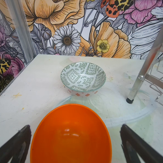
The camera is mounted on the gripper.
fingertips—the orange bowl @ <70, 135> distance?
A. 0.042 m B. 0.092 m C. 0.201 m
B. 0.092 m
